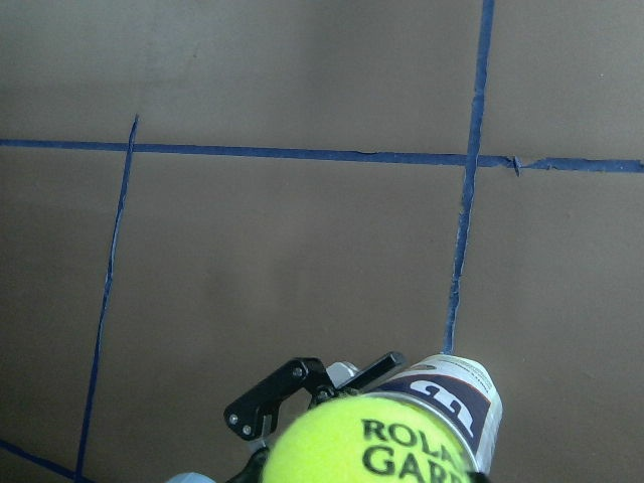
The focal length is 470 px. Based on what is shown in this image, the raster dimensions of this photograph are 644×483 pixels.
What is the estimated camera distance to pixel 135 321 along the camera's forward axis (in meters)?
0.538

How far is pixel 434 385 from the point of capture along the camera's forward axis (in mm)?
217

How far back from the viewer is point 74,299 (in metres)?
0.579

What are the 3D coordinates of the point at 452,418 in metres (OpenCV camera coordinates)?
(0.052, 0.072, 0.189)

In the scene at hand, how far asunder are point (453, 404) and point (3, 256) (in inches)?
26.18

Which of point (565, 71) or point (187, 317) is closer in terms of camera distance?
point (565, 71)

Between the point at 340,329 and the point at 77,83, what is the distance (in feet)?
1.592

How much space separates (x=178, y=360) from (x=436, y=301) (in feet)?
0.941

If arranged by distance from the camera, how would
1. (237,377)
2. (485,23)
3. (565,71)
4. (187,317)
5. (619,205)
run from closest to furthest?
(619,205) → (565,71) → (485,23) → (237,377) → (187,317)

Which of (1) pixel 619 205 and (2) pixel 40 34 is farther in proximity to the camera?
(2) pixel 40 34

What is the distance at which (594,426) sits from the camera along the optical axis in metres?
0.352

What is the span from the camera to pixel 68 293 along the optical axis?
1.917ft

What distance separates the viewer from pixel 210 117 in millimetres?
525

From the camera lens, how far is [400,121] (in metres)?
0.436

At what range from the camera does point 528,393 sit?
372 millimetres

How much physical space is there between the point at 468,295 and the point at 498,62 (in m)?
0.205

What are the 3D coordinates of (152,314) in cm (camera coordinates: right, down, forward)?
(-19.4, 8.5, 52.9)

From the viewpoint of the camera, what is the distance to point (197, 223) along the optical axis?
51.7 cm

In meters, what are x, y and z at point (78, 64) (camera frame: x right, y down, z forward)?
(-0.326, -0.234, 0.621)

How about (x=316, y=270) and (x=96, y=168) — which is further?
(x=96, y=168)

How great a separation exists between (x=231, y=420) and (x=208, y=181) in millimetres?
331

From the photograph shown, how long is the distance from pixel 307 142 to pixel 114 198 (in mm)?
264

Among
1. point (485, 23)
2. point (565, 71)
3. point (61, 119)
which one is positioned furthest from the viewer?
point (61, 119)
